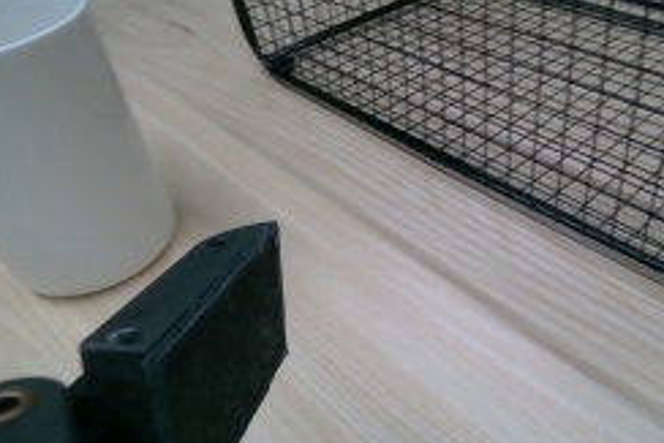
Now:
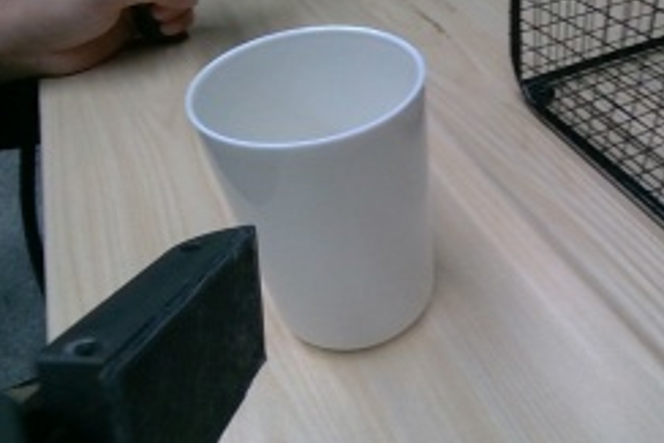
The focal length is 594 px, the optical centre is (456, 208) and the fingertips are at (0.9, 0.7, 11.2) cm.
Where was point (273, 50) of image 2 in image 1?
out of view
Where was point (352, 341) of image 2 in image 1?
[89, 278]
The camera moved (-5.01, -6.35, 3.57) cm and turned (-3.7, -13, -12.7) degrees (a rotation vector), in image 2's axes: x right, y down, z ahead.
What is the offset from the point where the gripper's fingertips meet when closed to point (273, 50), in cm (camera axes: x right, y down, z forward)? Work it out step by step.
Same point in image 1: out of view, so can't triangulate
Depth by eye ~ 20.6 cm
Right of the camera = (x - centre x) * depth / focal length = (273 - 456) * 20.6 / 594 = -6.3 cm
Down from the camera = (y - centre y) * depth / focal length = (50 - 208) * 20.6 / 594 = -5.5 cm
Offset = (right, down, depth) - fingertips = (-6.3, -5.5, 20.6) - (0.9, 0.7, 11.2) = (-7.2, -6.2, 9.4) cm
If I closed now, would that point be between the fingertips? no
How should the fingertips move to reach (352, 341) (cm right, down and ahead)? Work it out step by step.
Same point in image 1: (89, 278)
Lens distortion: small
Corrected for the turn = (89, 278) rotated by (3.7, 13, 12.7) degrees = (253, 175)
Parallax in y = 175 - 341 = -166 px
Pixels from centre = 175 - 208 = -33 px
Depth = (focal length * move down - pixels from centre * move ahead) / parallax = (594 * (-6.35) - (-33) * 3.57) / (-166) = (-3771.9 - (-117.81)) / (-166) = -3654.09 / (-166) = 22.0 cm
Right of the camera = (x - centre x) * depth / focal length = (352 - 456) * 22.0 / 594 = -3.9 cm
Down from the camera = (y - centre y) * depth / focal length = (341 - 208) * 22.0 / 594 = 4.9 cm
Offset = (right, down, depth) - fingertips = (-3.9, 4.9, 22.0) - (0.9, 0.7, 11.2) = (-4.8, 4.2, 10.8) cm
If I closed now, would that point be between the fingertips? no
